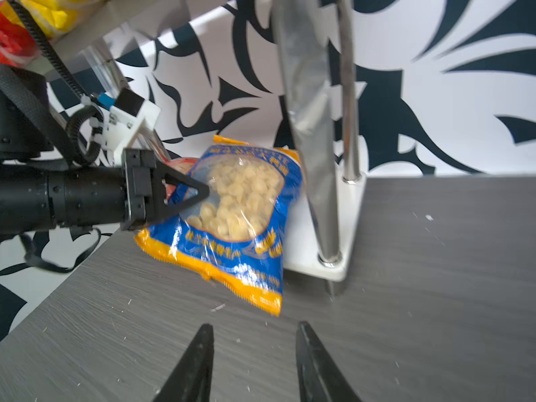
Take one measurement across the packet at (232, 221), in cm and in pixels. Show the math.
Real span ≈ 20.7 cm
Opposite edges: (205, 279), (268, 148)
Span in pixels = √((268 - 205)² + (279 - 148)²) = 145 px
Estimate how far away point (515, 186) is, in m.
0.354
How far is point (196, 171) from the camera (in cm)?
33.0
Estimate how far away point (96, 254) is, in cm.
56.8
